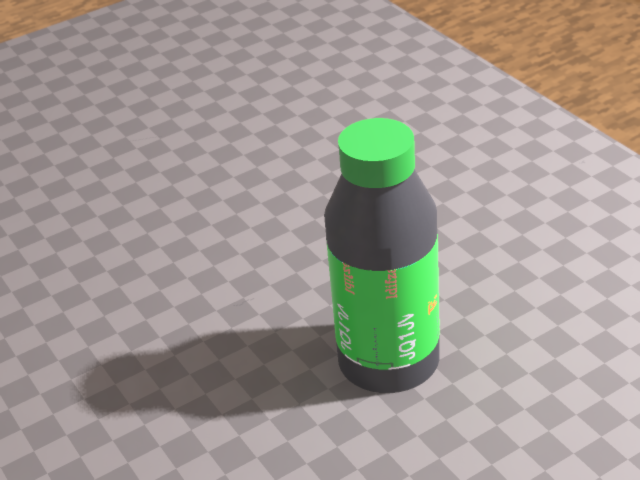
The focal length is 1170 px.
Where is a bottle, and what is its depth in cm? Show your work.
Location: (383, 260)
Edges: (328, 257), (437, 253)
Size in the image = sqrt((437 - 328)^2 + (257 - 253)^2) = 109 px
Real size: about 4.5 cm
Depth = focal length * real size / size in the image = 1170 * 4.5 / 109 = 48.3 cm
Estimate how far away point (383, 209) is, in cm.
46.0
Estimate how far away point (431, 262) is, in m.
0.48
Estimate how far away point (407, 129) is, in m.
0.46
